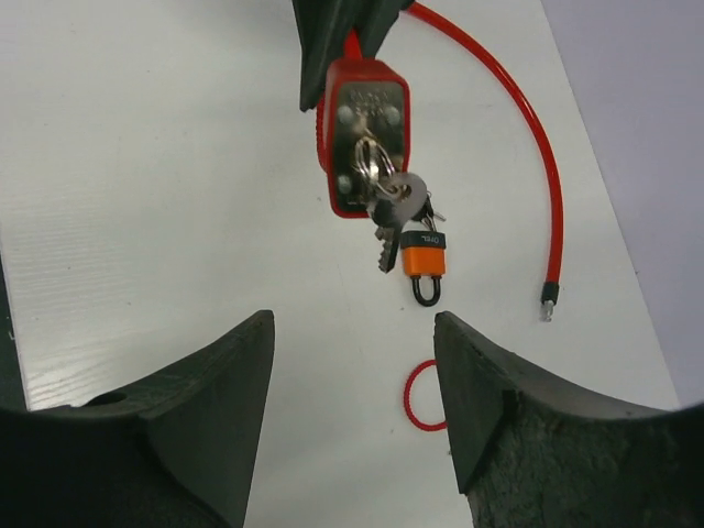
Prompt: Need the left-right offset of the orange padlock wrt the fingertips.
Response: right 6 cm

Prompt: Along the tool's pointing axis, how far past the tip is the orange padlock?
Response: 20 cm

